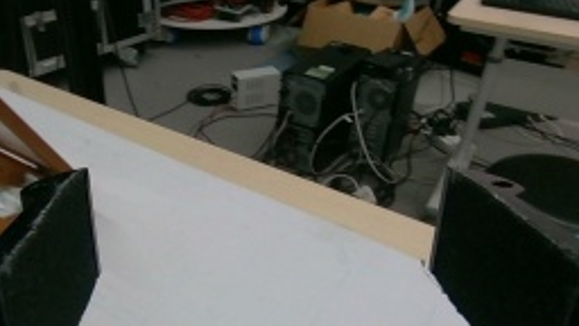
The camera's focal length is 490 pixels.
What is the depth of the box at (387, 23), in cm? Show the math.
True span ~ 68.5 cm
Edge pixels: (307, 18), (442, 27)
Span in the image = sqrt((442 - 307)**2 + (27 - 18)**2) = 135 px
Distance from the camera = focal length * true span / span in the image = 490 * 68.5 / 135 = 248.6 cm
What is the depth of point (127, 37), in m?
2.498
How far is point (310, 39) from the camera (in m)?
2.554
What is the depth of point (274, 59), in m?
2.698
